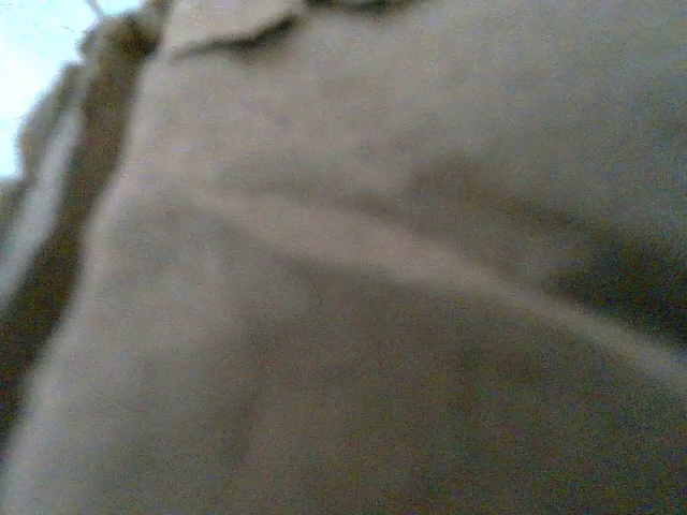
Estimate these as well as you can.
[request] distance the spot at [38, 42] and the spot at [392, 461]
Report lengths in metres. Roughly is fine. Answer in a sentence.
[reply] That's roughly 0.29 meters.
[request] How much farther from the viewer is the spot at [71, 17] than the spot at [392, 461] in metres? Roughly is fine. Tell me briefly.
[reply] Estimated 0.18 meters.
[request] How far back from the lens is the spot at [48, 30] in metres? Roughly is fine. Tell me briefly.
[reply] Looks like 0.23 meters.
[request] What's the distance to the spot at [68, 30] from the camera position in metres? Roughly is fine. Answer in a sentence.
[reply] I'd say 0.23 meters.
